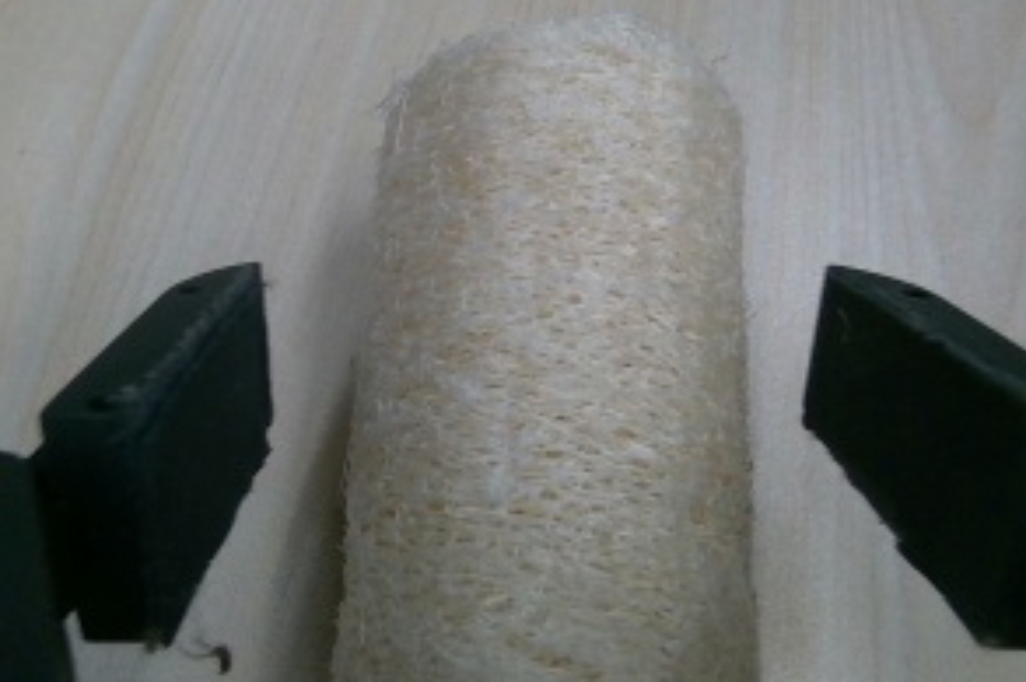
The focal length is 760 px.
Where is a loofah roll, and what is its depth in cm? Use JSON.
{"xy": [548, 543], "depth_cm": 6.9}
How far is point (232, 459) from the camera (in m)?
0.082
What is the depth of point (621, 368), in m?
0.076
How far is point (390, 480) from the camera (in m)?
0.078
